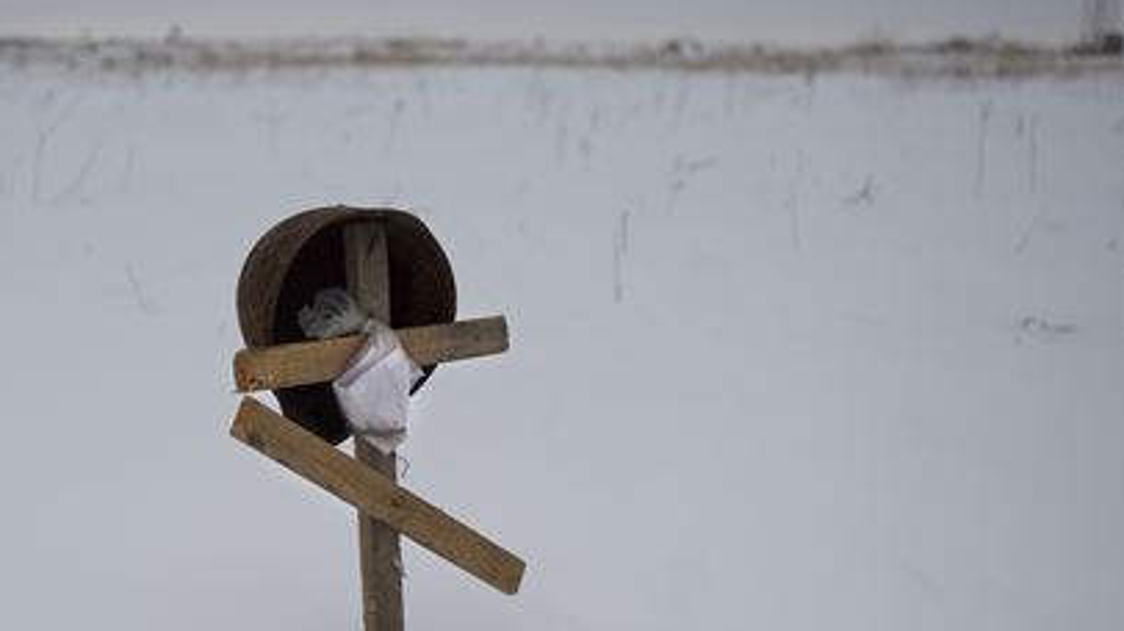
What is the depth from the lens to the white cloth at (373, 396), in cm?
277.3
